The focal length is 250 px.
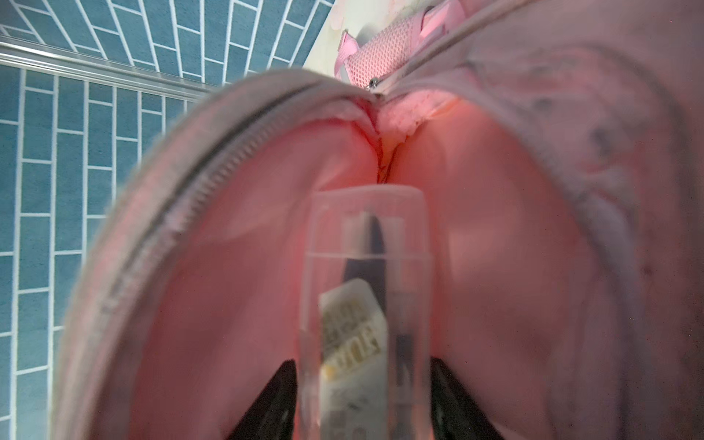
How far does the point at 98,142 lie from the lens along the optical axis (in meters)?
0.504

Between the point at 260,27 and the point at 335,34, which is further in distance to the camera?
the point at 260,27

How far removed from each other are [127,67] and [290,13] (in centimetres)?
37.5

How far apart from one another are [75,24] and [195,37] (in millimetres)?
180

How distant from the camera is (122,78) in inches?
20.51

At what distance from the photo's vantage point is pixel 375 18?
0.955 ft

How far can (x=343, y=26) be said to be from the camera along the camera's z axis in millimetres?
357

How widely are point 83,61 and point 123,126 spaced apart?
118 mm

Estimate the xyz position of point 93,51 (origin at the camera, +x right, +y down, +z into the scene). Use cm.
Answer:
(-51.2, -32.4, 48.0)

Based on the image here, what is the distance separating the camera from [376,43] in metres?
0.195

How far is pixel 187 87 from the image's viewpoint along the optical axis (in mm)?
575

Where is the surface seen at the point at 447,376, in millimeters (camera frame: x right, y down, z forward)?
(29, 45, 82)

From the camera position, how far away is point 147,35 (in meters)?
0.454

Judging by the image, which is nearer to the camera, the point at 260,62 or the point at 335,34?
the point at 335,34

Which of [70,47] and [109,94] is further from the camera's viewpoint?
[109,94]

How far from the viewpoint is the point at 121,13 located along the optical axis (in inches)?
16.10

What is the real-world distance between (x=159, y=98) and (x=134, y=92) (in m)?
0.043

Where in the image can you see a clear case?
(365, 312)
